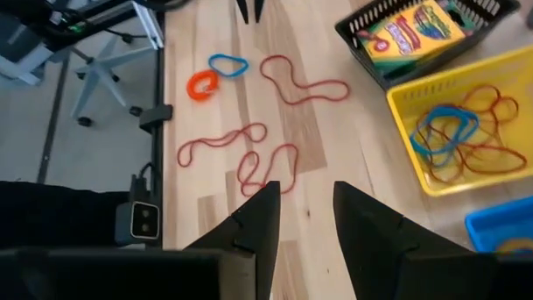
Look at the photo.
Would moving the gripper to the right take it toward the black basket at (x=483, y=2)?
Yes.
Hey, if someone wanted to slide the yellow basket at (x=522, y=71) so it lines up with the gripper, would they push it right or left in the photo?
left
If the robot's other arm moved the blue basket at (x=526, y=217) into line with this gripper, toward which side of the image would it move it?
left
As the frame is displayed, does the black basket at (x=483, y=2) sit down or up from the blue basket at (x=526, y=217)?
up
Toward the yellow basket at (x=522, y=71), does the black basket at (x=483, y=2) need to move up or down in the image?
down
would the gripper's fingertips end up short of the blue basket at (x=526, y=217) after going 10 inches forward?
No.
